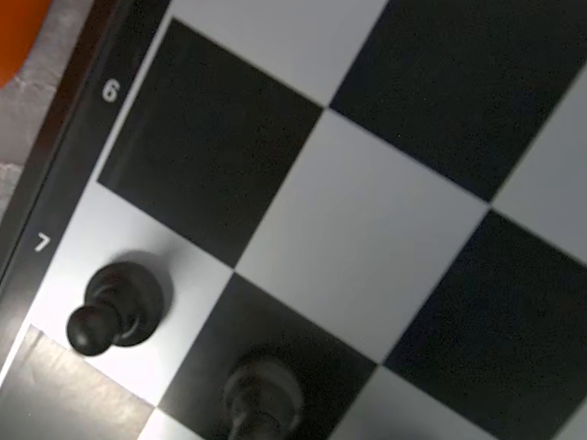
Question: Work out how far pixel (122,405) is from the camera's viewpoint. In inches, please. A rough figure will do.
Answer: 4 inches

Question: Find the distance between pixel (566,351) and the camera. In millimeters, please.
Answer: 99 millimeters

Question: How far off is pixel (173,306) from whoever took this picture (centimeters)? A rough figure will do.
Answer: 10 centimeters

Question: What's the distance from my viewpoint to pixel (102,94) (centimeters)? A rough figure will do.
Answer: 9 centimeters

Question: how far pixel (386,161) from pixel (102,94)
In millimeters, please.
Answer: 53 millimeters

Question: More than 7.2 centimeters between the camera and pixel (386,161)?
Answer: yes

